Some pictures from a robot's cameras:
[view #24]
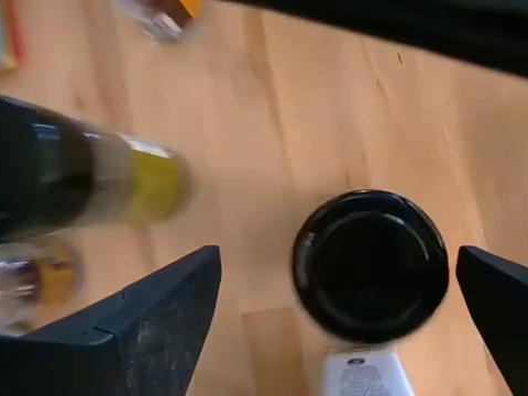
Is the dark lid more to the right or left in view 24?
Right

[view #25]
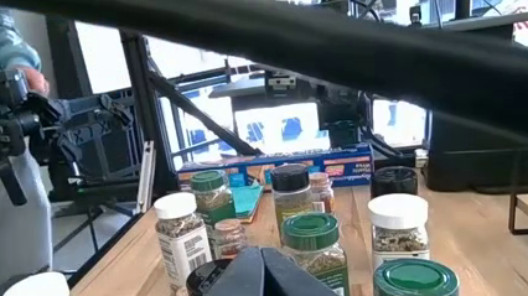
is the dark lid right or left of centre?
Right

